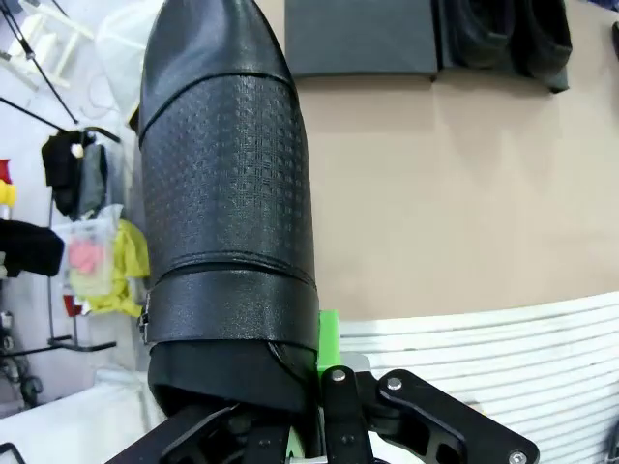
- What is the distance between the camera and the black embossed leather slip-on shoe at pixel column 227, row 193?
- Approximately 112 millimetres.
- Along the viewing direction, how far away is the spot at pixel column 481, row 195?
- Close to 469 millimetres.
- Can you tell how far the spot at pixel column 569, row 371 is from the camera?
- Looks like 428 millimetres.
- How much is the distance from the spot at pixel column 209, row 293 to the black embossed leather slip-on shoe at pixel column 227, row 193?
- About 33 millimetres.
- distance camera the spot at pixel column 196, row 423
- Somewhere near 90 millimetres.
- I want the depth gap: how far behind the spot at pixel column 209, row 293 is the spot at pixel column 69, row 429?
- Something like 820 millimetres.
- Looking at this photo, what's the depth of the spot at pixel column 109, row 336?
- 1504 millimetres from the camera.
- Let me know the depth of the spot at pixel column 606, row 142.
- 443 millimetres or so.
